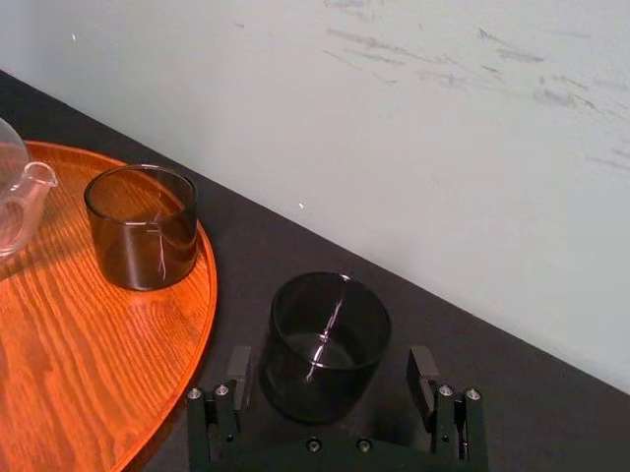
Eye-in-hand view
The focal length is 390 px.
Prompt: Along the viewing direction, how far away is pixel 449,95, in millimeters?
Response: 259 mm

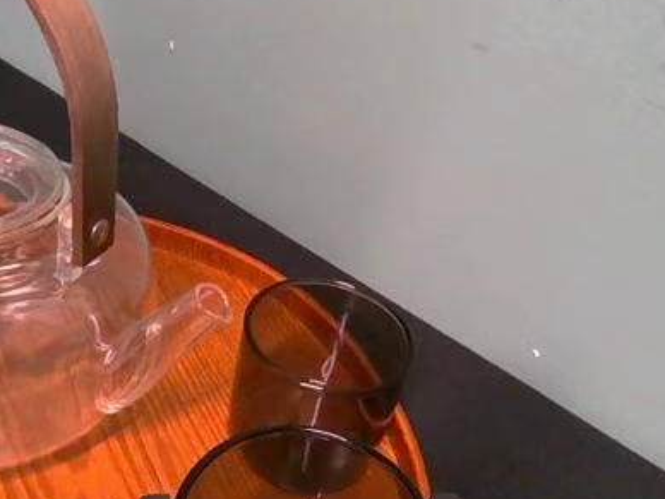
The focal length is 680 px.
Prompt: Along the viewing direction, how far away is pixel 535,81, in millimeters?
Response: 327 mm

